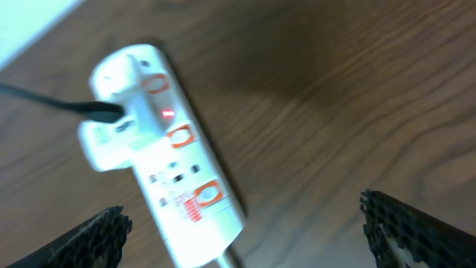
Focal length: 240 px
**Find the left/right offset of the red light relative to the tips of the gripper. Roughly is fine.**
Left: 0.06 meters

**The red light: how far in front of the fingers, along the direction the hand points? Roughly is fine.**
0.13 meters

